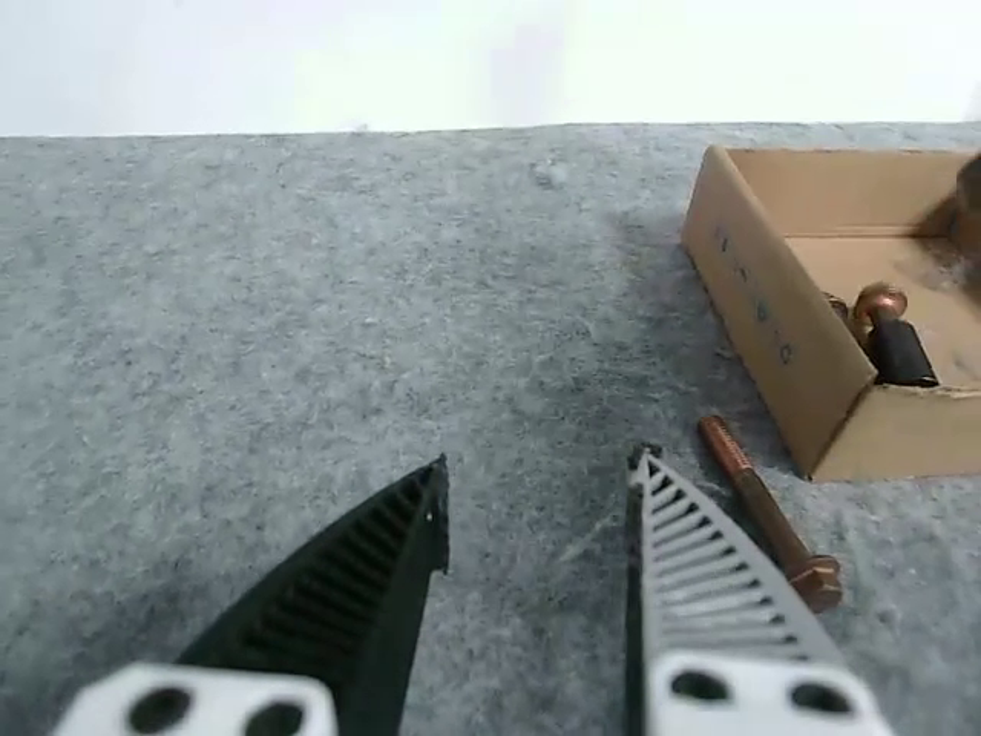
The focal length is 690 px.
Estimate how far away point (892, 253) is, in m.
0.360
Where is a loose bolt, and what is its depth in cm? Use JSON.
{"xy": [767, 506], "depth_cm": 22.4}
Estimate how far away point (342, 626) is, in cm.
9.0
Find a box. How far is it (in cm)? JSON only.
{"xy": [767, 322], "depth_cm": 27.0}
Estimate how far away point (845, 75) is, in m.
0.481
